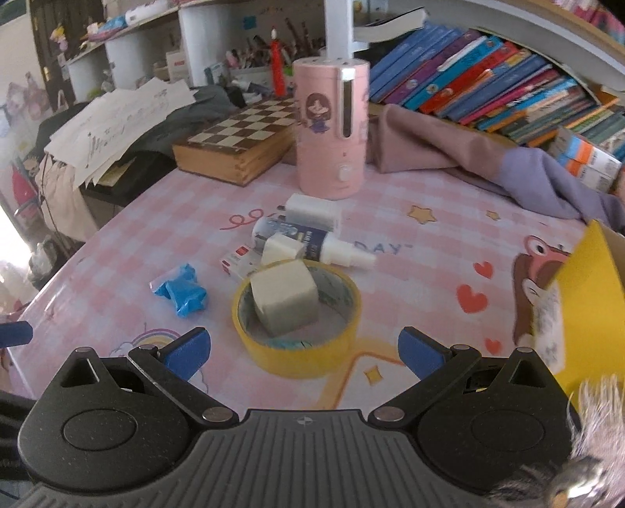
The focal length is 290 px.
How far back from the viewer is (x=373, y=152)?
0.398 metres

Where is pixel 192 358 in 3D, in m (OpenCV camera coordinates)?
(-0.046, 0.041, 0.110)

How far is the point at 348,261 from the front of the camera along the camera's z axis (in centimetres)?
26.0

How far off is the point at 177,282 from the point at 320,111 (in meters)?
0.218

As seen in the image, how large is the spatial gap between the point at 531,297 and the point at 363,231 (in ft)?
0.669

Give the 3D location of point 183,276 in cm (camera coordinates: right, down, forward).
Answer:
(-11.2, 1.5, 25.8)

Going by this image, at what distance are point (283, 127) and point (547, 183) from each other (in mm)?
419

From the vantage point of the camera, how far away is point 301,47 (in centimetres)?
57.6

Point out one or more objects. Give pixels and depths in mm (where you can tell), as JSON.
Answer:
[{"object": "chessboard box", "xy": [238, 145], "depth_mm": 368}, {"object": "grey-white cube", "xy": [283, 303], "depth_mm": 202}, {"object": "white charger", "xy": [311, 209], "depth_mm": 273}, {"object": "yellow box", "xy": [586, 297]}]

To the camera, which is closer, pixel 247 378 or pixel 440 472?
pixel 440 472

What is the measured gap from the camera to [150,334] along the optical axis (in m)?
0.232

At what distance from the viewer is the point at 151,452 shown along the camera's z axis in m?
0.040

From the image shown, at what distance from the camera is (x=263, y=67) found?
0.605 meters

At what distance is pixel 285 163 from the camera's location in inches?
16.56

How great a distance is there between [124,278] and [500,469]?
33.9 centimetres

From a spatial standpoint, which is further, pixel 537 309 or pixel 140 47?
pixel 140 47

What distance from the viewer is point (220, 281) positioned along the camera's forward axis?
0.892 ft
